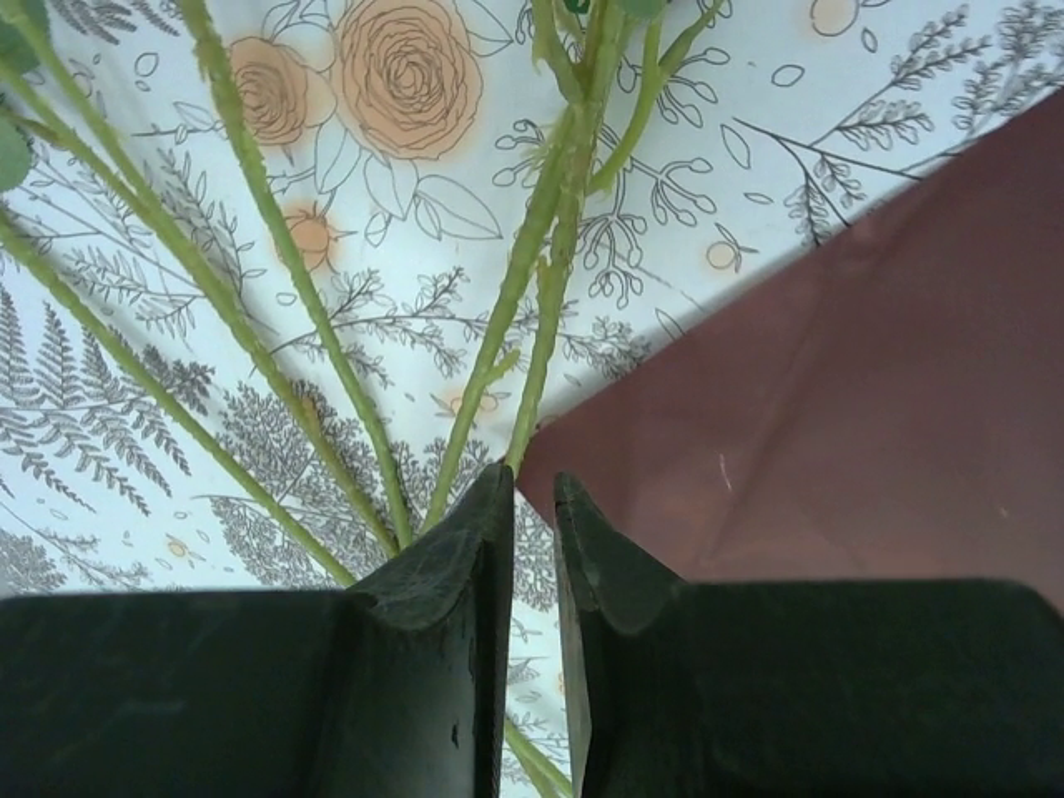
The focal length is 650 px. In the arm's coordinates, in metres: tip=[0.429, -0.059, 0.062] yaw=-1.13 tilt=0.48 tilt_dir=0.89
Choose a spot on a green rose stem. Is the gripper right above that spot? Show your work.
Green rose stem: pixel (211, 57)
Going straight down, the gripper lands at: (569, 394)
Gap right in the picture: about -0.096 m
Gap up in the picture: about 0.090 m
Picture right, in the arm's axes = (cos(yaw), sin(yaw)) = (cos(-1.13), sin(-1.13)) = (0.427, -0.904)
Picture up, in the arm's axes = (-sin(yaw), cos(yaw)) = (0.904, 0.427)
Move = gap right * picture right + gap up * picture up = -0.096 * (0.427, -0.904) + 0.090 * (0.904, 0.427) = (0.040, 0.125) m
Goal = tip + move = (0.429, -0.059) + (0.040, 0.125) = (0.469, 0.066) m
Distance to move = sqrt(0.040^2 + 0.125^2) = 0.131 m
Lined up (within 0.02 m)? 0.131 >= 0.02, so no
